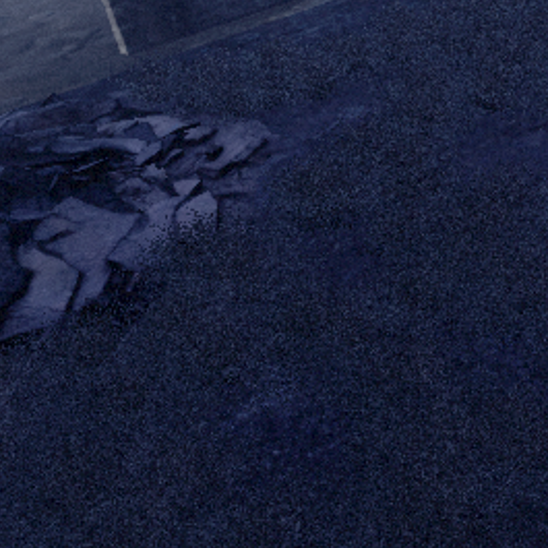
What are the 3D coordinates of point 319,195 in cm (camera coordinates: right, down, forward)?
(48, -80, 666)

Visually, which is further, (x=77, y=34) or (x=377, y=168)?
(x=77, y=34)

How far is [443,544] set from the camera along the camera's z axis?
10.9 feet

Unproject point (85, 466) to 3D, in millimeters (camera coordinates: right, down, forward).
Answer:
(-1161, 1201, 4233)

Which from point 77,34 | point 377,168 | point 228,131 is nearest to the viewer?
point 377,168

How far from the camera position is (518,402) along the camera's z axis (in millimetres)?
3870

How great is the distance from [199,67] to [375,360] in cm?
714

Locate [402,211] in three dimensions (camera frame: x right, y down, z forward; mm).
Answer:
(1195, -572, 6001)

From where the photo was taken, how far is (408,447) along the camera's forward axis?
372 cm

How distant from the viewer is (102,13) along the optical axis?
685 inches

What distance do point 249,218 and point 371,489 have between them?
12.1 ft

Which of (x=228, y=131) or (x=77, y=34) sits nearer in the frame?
(x=228, y=131)

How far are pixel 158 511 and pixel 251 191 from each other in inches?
172

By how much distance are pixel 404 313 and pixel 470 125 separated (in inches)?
136

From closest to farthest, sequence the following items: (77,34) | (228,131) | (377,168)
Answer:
1. (377,168)
2. (228,131)
3. (77,34)

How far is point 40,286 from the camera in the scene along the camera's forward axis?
6.54 m

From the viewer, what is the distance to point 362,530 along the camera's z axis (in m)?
3.50

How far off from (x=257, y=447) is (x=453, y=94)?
5.13 metres

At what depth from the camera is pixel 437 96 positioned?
775cm

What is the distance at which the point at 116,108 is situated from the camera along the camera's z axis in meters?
10.4

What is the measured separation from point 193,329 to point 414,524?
246 centimetres

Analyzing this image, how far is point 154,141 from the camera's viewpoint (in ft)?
29.7
